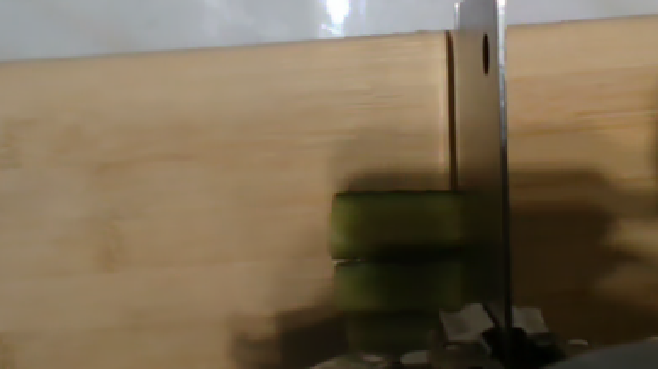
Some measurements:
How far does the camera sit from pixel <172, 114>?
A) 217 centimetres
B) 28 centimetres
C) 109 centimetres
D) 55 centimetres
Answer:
B)
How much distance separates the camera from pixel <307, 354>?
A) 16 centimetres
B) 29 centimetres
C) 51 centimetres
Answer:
B)
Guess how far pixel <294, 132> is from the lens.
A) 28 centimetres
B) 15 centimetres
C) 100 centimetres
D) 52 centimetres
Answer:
A)
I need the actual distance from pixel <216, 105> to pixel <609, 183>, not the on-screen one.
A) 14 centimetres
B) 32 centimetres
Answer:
A)
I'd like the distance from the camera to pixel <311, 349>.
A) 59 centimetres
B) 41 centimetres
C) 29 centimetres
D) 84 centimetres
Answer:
C)
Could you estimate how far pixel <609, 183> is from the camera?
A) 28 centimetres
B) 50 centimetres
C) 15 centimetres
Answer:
A)
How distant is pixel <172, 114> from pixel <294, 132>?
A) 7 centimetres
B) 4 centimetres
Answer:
B)
